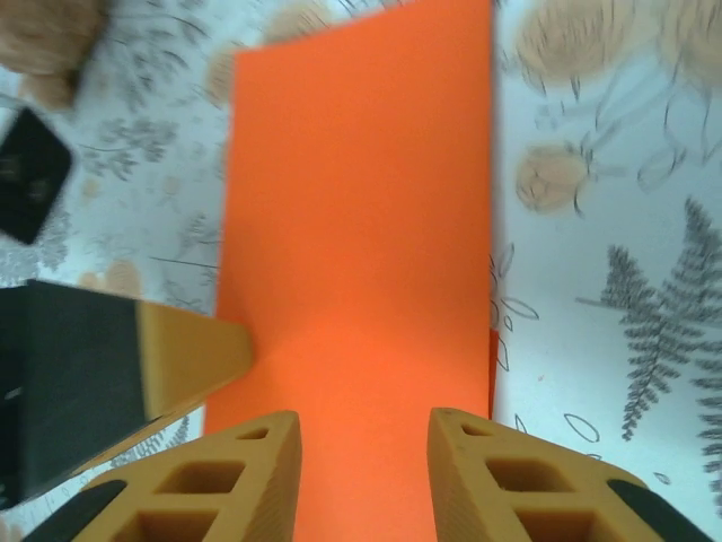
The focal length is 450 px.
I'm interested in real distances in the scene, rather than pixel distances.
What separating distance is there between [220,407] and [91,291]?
0.253 feet

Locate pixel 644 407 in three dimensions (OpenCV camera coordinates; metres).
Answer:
(0.071, 0.035, 0.111)

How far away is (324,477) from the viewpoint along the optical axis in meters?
0.161

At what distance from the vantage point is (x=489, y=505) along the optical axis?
0.059m

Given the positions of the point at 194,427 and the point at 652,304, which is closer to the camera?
the point at 652,304

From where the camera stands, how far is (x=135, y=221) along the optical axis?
0.249m

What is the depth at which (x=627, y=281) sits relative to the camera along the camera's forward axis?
0.113 meters

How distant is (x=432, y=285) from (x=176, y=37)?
18.9 centimetres

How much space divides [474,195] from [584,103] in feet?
0.125

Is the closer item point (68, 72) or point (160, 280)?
point (160, 280)

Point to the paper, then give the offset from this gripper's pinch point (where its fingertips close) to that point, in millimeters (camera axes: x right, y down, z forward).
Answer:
(361,248), offset (-1, -42, 62)

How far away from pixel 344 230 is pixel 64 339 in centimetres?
9.2

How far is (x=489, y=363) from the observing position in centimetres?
13.4

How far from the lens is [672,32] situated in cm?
10.7

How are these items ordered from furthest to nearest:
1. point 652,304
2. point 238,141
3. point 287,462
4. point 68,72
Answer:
point 68,72 > point 238,141 > point 652,304 > point 287,462

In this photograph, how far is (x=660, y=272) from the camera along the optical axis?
0.109 m

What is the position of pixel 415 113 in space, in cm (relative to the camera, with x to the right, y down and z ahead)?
(1.8, -5.2, 14.7)

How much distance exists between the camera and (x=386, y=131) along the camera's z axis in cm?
15.2
